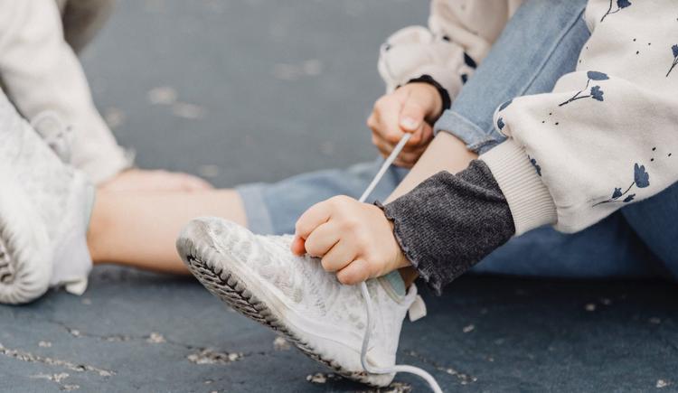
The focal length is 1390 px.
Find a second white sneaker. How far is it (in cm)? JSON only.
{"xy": [296, 295], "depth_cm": 102.8}
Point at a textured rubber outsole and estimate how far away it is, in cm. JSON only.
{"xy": [250, 302], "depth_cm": 100.1}
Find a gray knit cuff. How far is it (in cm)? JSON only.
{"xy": [451, 222], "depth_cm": 102.7}
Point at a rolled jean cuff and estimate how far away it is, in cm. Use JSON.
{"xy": [468, 132], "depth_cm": 109.2}
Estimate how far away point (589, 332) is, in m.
1.198
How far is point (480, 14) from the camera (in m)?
1.260
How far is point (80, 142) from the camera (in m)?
1.386
